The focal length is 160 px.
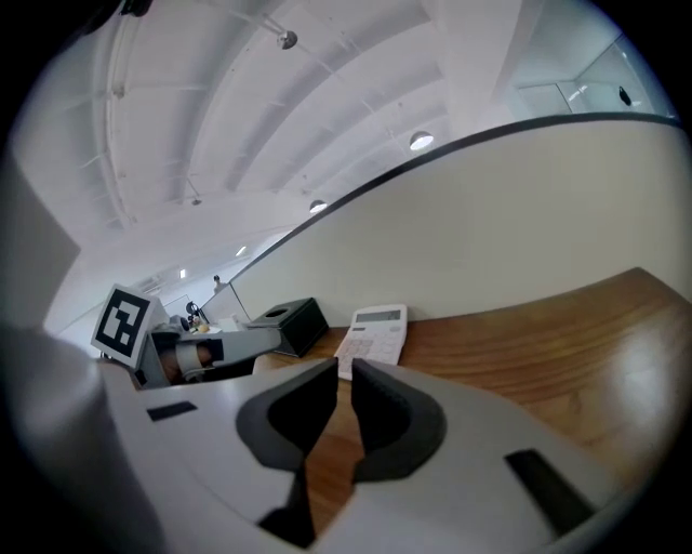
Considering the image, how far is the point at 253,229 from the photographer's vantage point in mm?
4191

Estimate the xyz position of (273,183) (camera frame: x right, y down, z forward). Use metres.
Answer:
(-2.225, -2.787, 4.212)

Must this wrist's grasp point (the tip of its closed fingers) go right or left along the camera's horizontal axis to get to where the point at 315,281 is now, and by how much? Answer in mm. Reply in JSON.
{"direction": "left", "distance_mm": 74}

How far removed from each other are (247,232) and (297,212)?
6.132 ft

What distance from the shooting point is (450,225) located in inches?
8.45

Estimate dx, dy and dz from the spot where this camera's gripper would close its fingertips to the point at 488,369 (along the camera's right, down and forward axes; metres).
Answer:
(0.176, 0.058, 0.038)

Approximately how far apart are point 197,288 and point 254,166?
3.869 m

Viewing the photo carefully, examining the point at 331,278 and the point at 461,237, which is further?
the point at 331,278

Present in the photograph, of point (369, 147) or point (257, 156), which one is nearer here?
point (257, 156)

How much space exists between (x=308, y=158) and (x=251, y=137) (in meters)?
1.670

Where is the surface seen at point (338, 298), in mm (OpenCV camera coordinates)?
(-21, 49, 379)

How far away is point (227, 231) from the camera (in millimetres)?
3669

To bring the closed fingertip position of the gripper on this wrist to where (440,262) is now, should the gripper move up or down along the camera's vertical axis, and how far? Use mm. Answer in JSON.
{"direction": "up", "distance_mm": 77}

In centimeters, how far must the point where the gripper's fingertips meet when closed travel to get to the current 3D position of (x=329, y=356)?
24.5

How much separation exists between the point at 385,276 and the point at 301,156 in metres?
4.793

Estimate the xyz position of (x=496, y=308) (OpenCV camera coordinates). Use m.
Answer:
(0.254, 0.054, 0.219)

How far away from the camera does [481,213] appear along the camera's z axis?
186mm

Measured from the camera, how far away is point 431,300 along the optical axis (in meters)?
0.274

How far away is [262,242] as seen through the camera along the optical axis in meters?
5.194

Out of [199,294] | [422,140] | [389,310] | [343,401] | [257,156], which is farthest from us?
[199,294]

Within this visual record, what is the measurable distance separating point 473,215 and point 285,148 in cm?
457.0

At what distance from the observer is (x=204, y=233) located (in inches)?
127.08

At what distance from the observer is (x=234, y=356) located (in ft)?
0.413

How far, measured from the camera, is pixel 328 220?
311 mm

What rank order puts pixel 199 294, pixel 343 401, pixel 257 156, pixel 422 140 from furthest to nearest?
pixel 199 294
pixel 257 156
pixel 422 140
pixel 343 401

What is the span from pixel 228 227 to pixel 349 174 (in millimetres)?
4145

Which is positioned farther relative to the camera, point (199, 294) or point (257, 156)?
point (199, 294)
